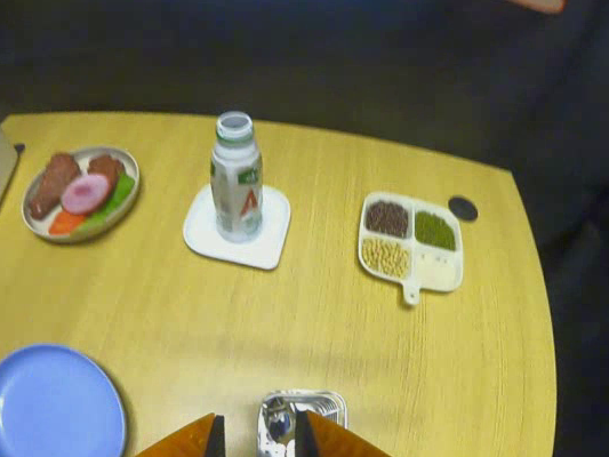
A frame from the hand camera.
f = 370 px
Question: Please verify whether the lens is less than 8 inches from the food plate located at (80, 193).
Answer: no

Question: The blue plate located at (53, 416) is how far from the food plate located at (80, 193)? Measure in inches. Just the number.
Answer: 15.0

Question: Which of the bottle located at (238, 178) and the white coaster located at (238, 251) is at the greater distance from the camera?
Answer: white coaster

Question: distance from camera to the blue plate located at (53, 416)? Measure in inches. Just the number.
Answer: 12.0

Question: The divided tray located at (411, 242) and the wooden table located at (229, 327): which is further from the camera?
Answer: divided tray

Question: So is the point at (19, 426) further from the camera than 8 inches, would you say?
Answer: yes

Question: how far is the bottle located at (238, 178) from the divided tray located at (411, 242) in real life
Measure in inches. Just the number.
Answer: 10.4

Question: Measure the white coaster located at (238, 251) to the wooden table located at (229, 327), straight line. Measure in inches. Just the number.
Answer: 4.7

